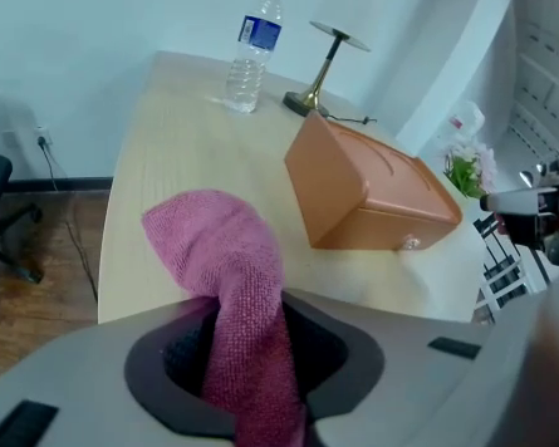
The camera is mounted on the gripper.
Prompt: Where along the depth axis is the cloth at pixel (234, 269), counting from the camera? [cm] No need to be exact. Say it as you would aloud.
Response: Eight centimetres

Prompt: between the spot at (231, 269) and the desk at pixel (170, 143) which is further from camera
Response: The desk at pixel (170, 143)

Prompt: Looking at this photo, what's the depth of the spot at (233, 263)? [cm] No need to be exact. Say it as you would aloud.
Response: Eight centimetres

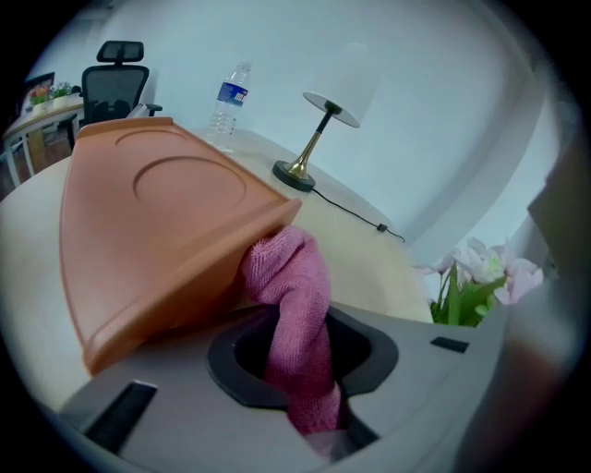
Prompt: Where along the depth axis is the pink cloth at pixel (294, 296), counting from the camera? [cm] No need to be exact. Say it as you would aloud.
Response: Eight centimetres

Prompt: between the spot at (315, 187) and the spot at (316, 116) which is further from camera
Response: The spot at (316, 116)

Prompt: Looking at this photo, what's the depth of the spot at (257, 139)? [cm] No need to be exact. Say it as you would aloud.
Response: Fifty-seven centimetres

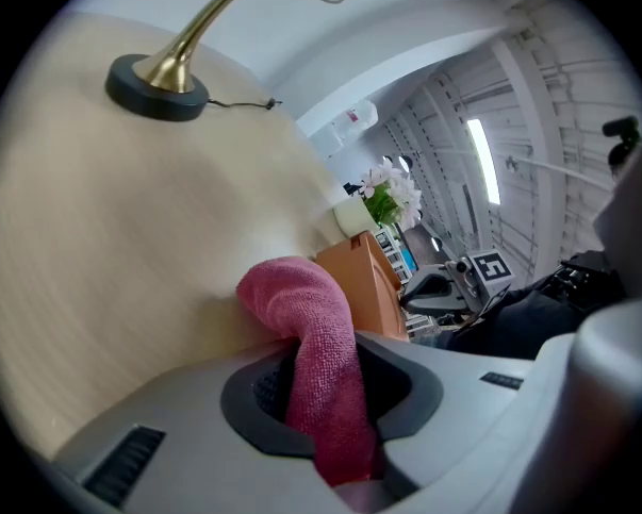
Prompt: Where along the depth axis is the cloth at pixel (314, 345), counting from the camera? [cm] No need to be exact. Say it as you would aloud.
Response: Eight centimetres

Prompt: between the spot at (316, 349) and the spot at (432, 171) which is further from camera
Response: The spot at (432, 171)

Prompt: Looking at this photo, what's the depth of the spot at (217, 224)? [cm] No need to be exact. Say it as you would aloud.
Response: Twelve centimetres

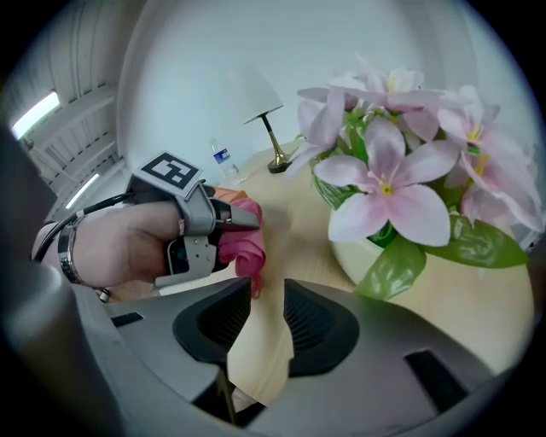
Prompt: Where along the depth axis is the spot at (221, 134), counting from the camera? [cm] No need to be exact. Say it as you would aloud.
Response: Ninety-five centimetres

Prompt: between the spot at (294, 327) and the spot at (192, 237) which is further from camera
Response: The spot at (192, 237)

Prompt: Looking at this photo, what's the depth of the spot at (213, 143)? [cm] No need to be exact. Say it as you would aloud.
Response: Forty-six centimetres

